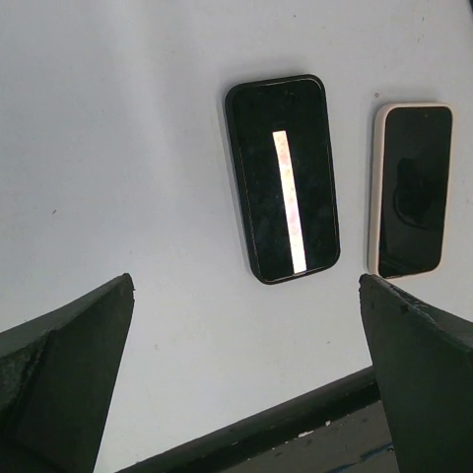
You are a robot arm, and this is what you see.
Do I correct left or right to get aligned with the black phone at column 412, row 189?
Easy: right.
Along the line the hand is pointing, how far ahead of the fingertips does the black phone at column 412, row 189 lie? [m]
Still 0.159 metres.
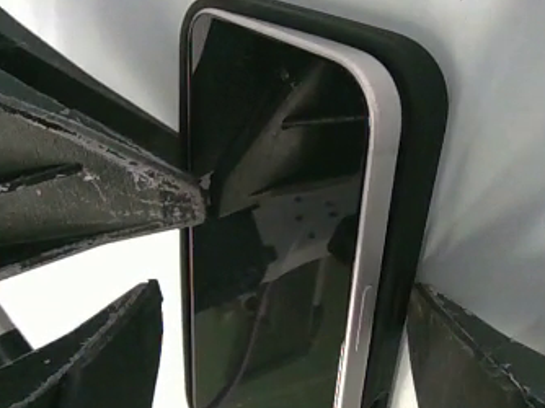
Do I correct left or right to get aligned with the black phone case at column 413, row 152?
Easy: right.
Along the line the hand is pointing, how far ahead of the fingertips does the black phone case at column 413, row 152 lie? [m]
Still 0.010 metres.
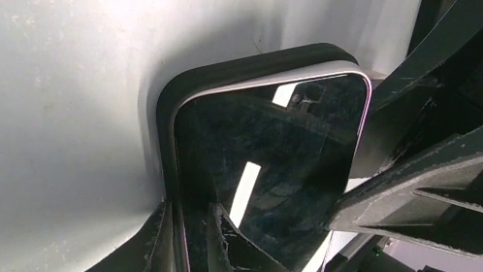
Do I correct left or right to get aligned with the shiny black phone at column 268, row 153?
Easy: right.
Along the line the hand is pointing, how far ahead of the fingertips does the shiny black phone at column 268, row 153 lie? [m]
Still 0.011 metres.
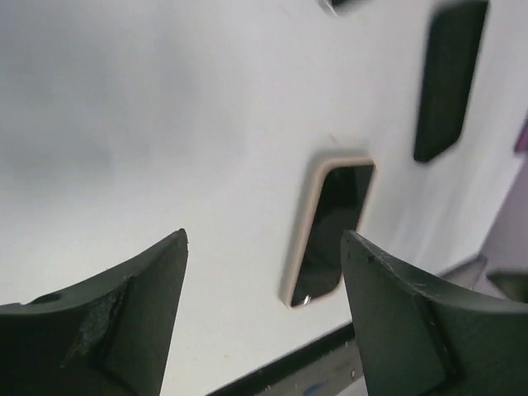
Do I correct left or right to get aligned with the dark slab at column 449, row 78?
Easy: right.
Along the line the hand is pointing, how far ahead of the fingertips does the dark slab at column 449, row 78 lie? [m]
Still 0.209 metres.
